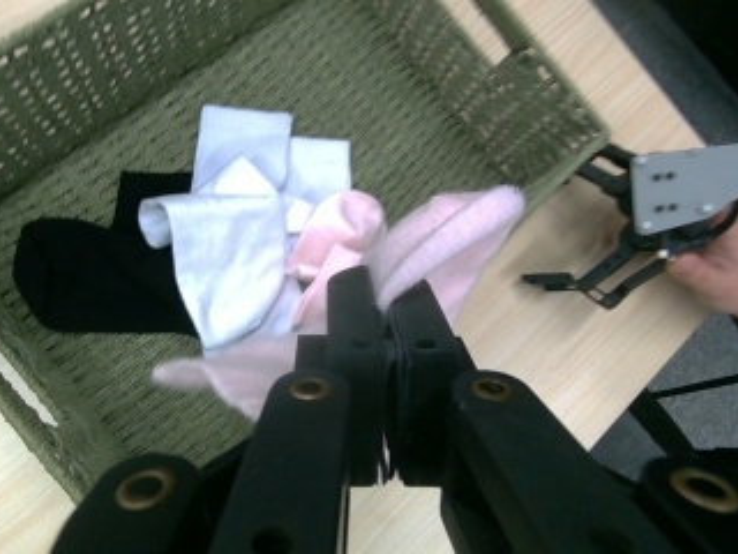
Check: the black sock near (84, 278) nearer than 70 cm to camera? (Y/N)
Y

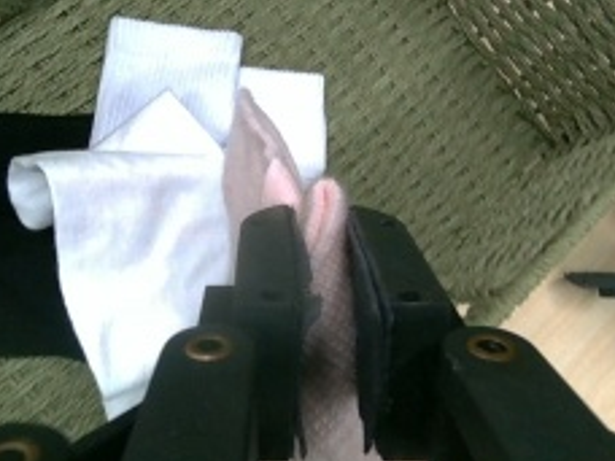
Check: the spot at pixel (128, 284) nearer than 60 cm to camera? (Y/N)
Y

